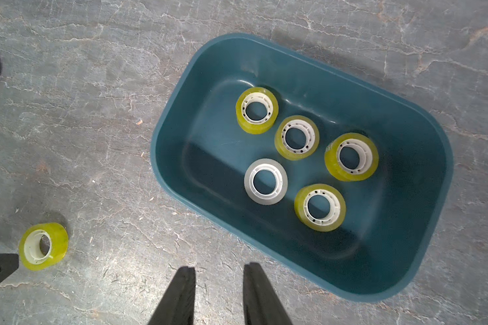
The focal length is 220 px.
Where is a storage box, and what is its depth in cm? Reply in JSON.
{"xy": [168, 170], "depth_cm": 22.9}
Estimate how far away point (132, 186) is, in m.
0.277
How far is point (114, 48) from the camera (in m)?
0.310
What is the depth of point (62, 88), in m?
0.309
